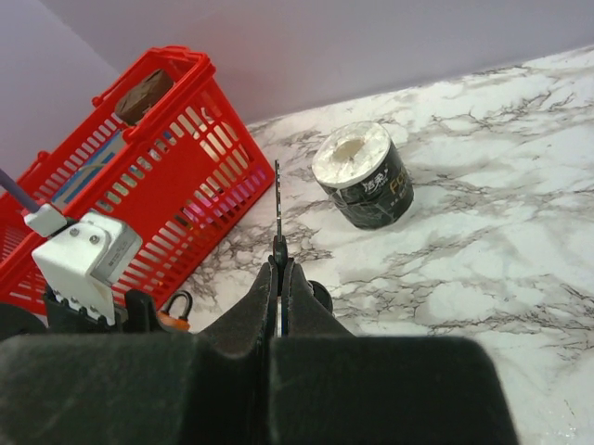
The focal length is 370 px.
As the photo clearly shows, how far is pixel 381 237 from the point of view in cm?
47.1

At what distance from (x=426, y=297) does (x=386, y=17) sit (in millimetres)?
410

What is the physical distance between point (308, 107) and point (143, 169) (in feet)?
1.243

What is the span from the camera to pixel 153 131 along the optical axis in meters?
0.476

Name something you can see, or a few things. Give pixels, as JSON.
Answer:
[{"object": "key", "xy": [277, 199]}]

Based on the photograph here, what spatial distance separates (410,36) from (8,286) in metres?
0.653

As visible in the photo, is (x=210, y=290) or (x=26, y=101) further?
(x=26, y=101)

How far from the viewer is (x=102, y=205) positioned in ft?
1.614

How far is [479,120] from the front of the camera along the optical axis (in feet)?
1.629

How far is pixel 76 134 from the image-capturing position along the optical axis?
2.245 feet

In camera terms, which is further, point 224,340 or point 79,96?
point 79,96

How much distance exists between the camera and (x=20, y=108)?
699 mm

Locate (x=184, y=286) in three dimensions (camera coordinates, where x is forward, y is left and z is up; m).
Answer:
(0.632, 0.200, -0.107)

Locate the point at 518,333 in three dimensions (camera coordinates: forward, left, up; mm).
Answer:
(332, -202, -100)

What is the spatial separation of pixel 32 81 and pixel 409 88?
0.724 meters

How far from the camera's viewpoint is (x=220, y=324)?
0.086 metres

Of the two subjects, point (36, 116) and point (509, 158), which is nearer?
point (509, 158)

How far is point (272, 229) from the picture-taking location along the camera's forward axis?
0.594m
